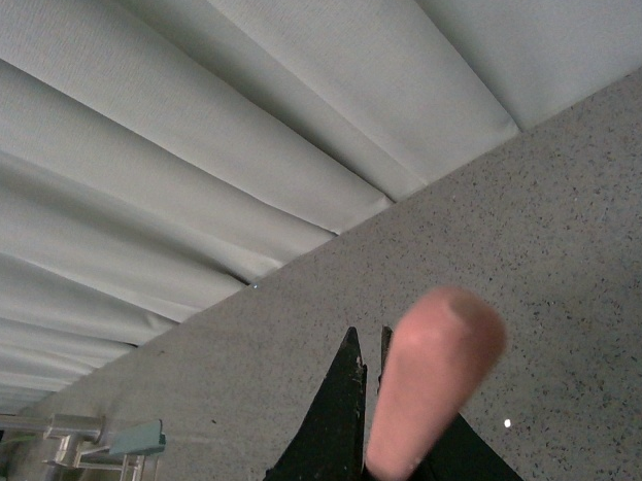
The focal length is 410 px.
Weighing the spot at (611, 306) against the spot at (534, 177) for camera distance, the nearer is the spot at (611, 306).
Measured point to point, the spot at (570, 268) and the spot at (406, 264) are 144 millimeters apart.
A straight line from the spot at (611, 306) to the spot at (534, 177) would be 120 millimeters long.
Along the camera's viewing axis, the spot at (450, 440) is 63 millimeters out.
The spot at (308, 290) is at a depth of 489 millimeters.
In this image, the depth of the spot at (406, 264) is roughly 396 millimeters.
